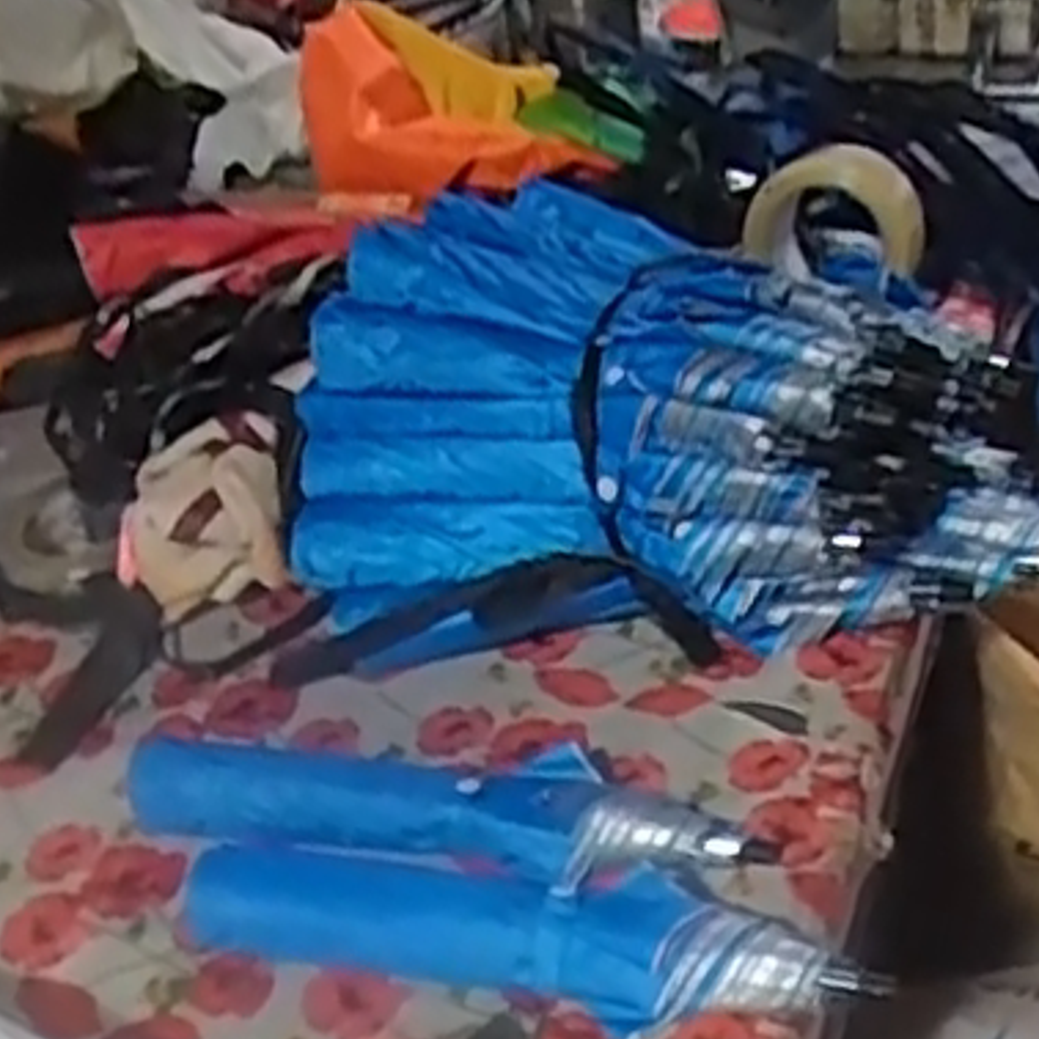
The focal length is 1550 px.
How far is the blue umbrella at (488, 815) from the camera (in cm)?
78.3
